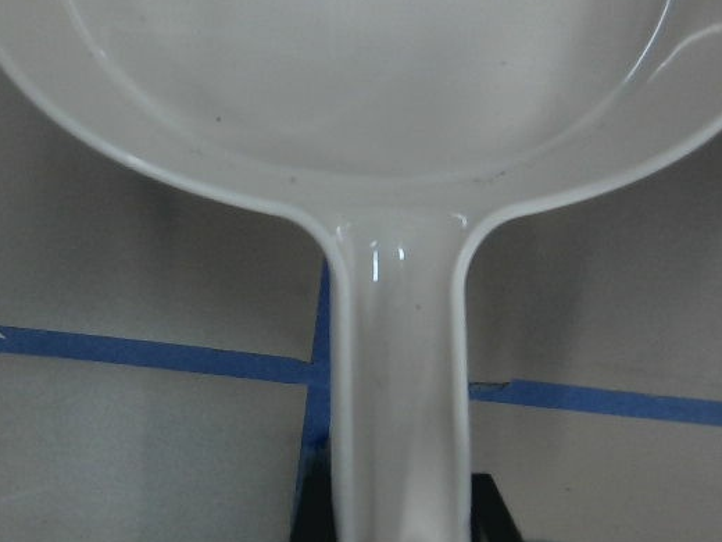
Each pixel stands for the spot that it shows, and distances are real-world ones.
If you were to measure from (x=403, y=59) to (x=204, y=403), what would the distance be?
0.140 m

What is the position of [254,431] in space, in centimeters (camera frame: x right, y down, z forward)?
(-4.0, 6.0, 23.8)

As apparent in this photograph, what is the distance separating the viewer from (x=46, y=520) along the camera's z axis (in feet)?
0.789

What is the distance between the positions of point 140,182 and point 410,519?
0.473ft

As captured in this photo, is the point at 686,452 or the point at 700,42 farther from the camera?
the point at 686,452

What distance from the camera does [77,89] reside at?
0.174 meters

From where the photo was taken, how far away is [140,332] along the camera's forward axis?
0.755ft

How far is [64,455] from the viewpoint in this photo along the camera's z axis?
0.237 m

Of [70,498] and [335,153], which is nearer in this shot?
[335,153]

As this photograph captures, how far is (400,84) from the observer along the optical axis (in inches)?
8.37

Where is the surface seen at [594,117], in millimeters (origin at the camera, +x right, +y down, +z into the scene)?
(76, -50, 211)

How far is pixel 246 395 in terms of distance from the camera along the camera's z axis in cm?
23.6

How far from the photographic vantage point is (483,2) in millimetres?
209

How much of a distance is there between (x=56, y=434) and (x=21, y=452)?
1.5 cm

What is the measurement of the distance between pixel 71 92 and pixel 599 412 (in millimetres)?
207

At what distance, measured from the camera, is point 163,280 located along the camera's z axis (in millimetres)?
227

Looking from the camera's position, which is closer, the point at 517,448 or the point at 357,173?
the point at 357,173

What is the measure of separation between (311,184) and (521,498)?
0.474 feet

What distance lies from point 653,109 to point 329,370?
0.446 ft

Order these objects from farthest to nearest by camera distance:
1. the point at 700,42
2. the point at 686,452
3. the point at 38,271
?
the point at 686,452 → the point at 38,271 → the point at 700,42

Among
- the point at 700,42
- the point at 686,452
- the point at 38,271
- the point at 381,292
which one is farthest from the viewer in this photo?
the point at 686,452

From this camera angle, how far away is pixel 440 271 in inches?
6.17

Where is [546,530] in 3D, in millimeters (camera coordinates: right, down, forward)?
(72, 101, 250)
